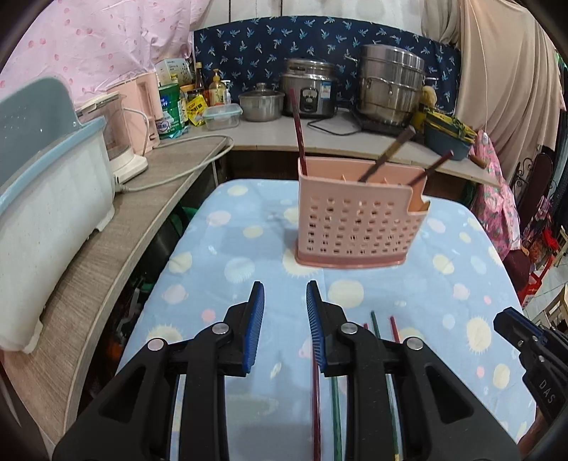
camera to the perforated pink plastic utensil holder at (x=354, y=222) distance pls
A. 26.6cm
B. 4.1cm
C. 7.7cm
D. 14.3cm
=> A
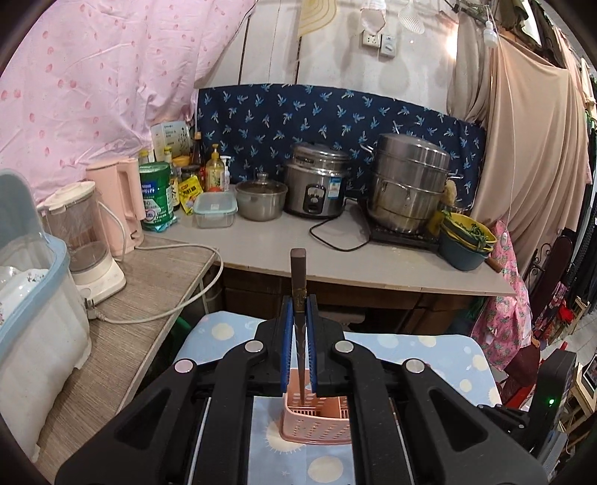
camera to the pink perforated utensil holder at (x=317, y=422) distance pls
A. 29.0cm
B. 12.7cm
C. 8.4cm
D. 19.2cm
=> D
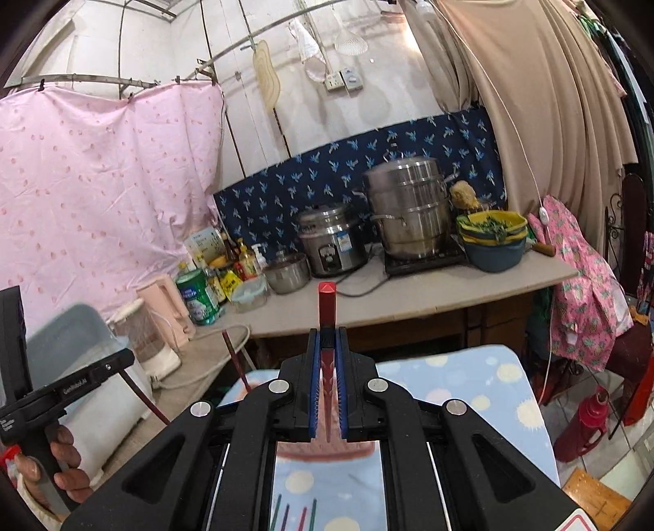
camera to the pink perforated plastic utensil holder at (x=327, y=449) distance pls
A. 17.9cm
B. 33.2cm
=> B
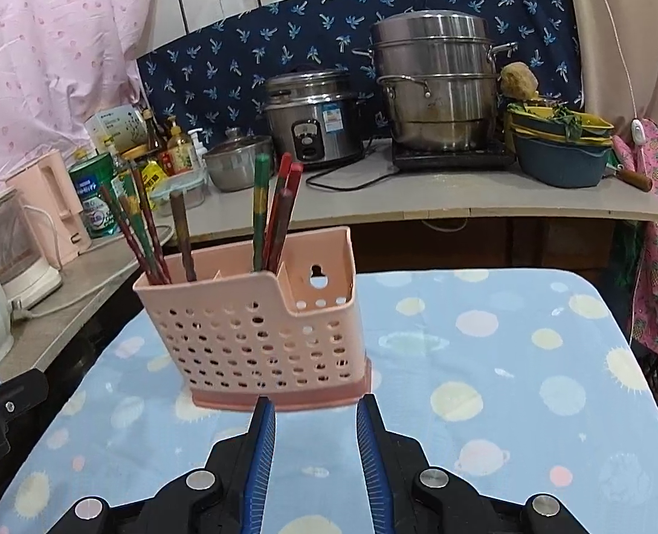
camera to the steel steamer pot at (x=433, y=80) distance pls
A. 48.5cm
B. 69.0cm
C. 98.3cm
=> B
